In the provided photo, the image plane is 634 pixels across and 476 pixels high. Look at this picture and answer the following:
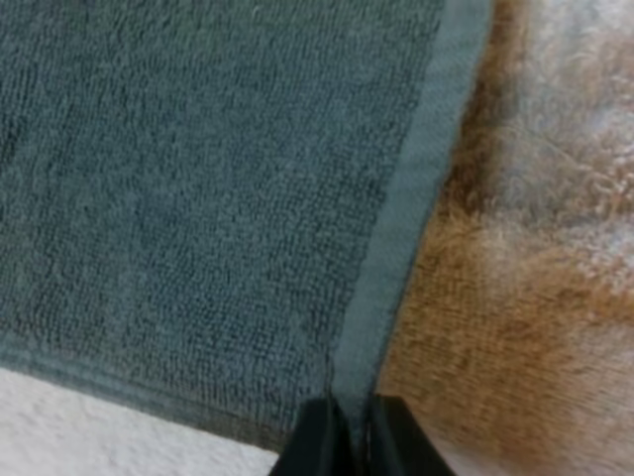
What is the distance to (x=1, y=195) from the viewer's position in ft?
0.486
